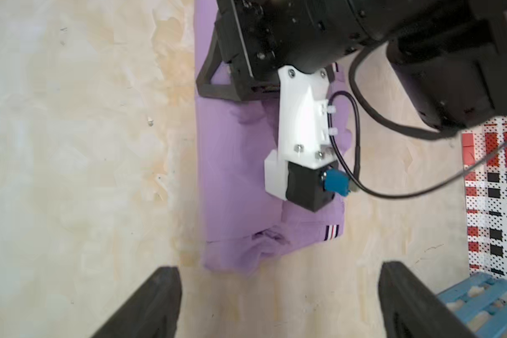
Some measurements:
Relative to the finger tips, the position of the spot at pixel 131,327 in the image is lower.
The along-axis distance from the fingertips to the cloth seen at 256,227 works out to 0.15 metres.
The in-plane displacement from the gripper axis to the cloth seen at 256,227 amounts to 0.02 metres to the left and 0.12 metres down.
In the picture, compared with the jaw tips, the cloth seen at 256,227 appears higher.
